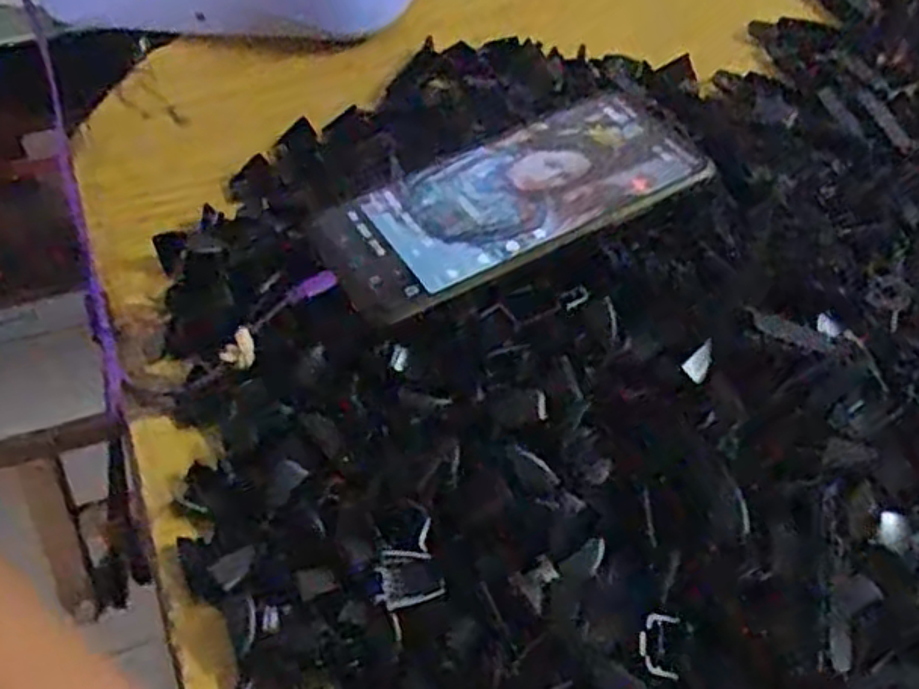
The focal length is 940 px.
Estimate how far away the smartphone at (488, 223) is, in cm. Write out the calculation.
Edges: (338, 281), (675, 129)
Real span across the view ≈ 15.8 cm
Apparent span = sqrt((675 - 338)^2 + (281 - 129)^2) = 370 px
Distance from the camera = focal length * real span / apparent span = 940 * 15.8 / 370 = 40.1 cm
